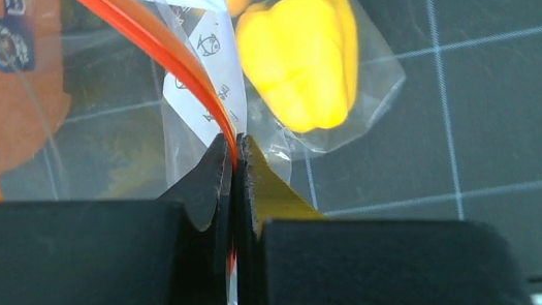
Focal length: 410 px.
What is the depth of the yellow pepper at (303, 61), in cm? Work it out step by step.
True size ≈ 7.5 cm
Edge pixels: (250, 80), (357, 44)
Apparent size = sqrt((357 - 250)^2 + (80 - 44)^2) = 113 px
Depth = focal length * true size / apparent size = 410 * 7.5 / 113 = 27.2 cm
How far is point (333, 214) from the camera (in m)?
0.304
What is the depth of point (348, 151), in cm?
29.7
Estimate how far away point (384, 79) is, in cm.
28.8
